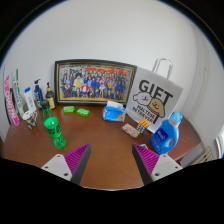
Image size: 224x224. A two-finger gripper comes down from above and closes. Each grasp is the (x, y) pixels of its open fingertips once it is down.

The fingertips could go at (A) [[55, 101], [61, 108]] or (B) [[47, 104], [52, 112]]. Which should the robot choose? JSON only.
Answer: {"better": "B", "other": "misses"}

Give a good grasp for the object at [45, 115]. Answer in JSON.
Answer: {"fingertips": [[39, 114], [54, 105]]}

